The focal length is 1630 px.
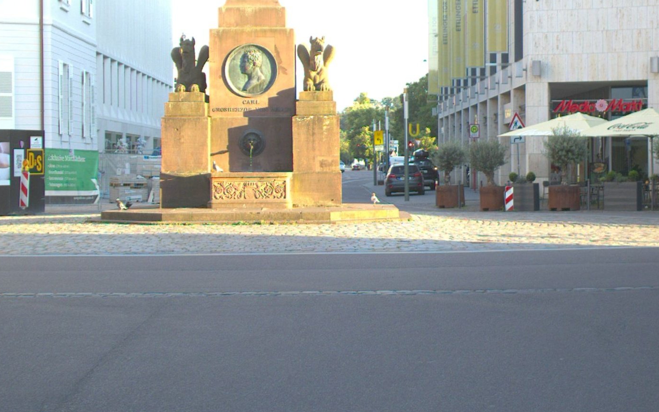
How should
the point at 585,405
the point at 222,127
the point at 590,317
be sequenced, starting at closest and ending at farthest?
the point at 585,405, the point at 590,317, the point at 222,127

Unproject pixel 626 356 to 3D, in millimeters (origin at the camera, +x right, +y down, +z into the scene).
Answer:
(2272, 1144, 12445)

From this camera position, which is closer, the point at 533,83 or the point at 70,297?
the point at 70,297

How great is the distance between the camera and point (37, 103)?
5906cm

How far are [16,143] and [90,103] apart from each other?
1675 centimetres

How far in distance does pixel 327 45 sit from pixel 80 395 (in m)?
23.7

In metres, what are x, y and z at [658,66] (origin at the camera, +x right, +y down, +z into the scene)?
(11.66, -4.90, 57.46)

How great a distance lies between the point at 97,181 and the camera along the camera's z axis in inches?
2075

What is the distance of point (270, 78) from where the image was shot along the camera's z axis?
1301 inches

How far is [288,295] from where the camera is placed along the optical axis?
17.4 meters

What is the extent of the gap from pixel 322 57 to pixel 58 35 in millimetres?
27523

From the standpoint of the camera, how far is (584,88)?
6594 centimetres

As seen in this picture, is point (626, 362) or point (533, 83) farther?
point (533, 83)

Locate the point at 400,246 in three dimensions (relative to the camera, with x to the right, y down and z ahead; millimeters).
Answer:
(1081, 614, 24742)

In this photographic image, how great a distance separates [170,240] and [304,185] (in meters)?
6.31

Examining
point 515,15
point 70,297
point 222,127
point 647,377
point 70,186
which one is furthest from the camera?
point 515,15

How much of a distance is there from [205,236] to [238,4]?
7.48m

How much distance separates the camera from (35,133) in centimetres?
4902

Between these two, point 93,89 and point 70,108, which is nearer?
point 70,108

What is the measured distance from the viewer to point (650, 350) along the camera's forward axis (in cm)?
1284

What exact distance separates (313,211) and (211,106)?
344cm

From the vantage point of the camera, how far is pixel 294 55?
109 feet

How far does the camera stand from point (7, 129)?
58.8 meters
